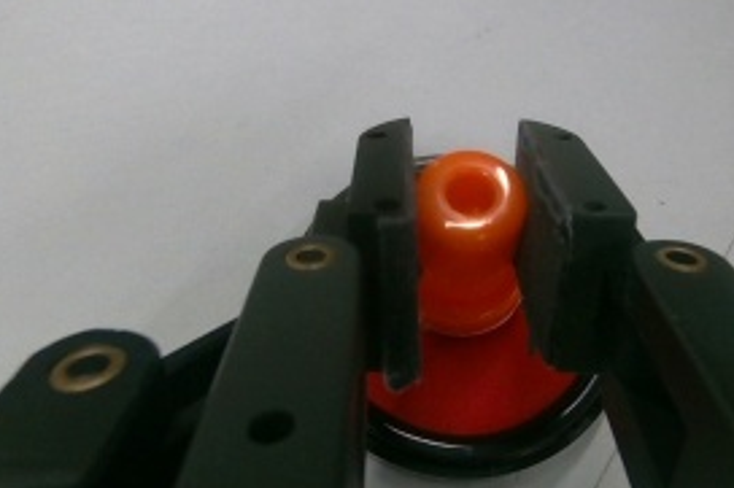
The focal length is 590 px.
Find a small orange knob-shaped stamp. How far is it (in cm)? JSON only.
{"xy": [468, 187], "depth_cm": 10.0}
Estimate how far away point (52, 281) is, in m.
0.122
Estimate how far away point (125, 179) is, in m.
0.136
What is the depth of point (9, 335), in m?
0.116
